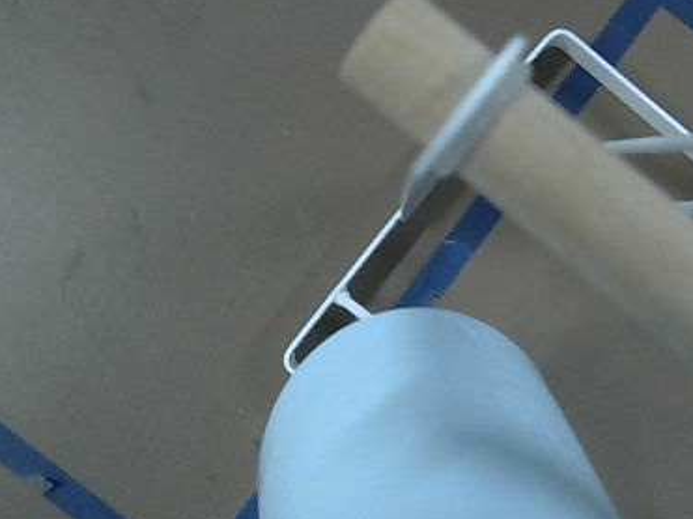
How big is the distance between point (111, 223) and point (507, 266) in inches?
4.86

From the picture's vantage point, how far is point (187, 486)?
10.68 inches

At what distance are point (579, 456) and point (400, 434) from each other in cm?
3.6

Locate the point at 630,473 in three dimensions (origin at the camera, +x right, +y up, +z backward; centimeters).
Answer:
(8.7, -6.6, -26.3)

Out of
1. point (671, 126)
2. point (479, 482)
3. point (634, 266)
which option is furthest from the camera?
point (671, 126)

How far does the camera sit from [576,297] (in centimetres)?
26.5

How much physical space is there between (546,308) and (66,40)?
17.1cm

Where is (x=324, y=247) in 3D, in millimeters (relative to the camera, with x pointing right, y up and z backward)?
(-7, 4, -270)

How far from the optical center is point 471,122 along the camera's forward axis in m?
0.13

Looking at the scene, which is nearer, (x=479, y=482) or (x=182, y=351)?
(x=479, y=482)

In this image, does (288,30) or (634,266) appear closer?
(634,266)

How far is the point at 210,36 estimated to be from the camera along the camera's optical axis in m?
0.27

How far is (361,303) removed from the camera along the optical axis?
268 millimetres

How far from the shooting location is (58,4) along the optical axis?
0.28m

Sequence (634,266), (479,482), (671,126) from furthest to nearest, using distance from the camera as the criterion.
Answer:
(671,126), (479,482), (634,266)

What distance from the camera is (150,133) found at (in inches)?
10.76

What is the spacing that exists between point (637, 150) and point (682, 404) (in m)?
0.08

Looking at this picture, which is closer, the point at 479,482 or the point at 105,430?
the point at 479,482

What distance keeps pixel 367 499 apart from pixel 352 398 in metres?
0.03

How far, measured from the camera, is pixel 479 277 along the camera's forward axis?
0.27 meters

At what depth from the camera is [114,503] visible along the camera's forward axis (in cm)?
27.2

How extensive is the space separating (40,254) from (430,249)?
0.397ft

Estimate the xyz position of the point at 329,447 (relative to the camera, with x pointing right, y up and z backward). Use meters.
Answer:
(-0.003, -0.032, -0.148)
